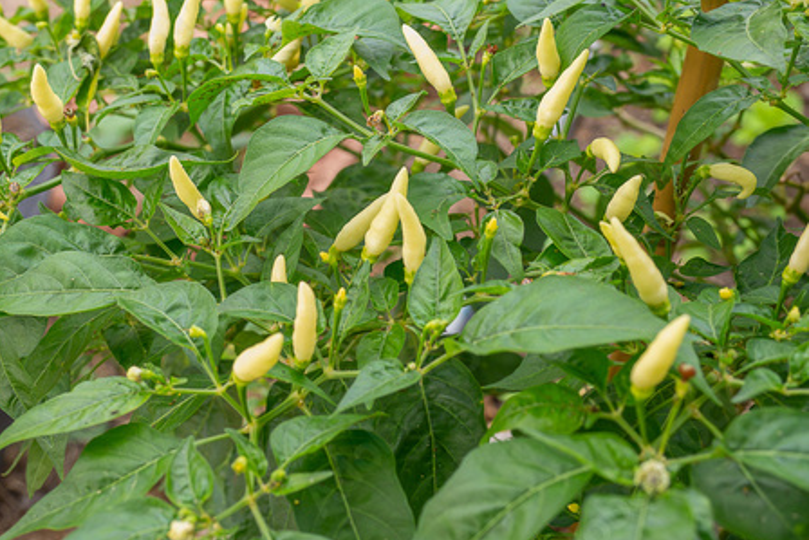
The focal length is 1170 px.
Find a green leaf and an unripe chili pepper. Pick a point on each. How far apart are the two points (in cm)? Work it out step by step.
Green leaf: pixel (558, 318), depth ≈ 49.5 cm
Unripe chili pepper: pixel (641, 270), depth ≈ 52.3 cm
Difference in the image plane ≈ 4.6 cm
Depth difference = 52.3 − 49.5 = 2.8 cm
Total distance = √(difference in the image plane² + depth difference²) = √(4.6² + 2.8²) = 5.4 cm
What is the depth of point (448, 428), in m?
0.58
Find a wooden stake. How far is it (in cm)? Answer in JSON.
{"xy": [703, 62], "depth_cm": 73.5}
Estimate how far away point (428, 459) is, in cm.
58.0
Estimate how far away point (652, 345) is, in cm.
46.8
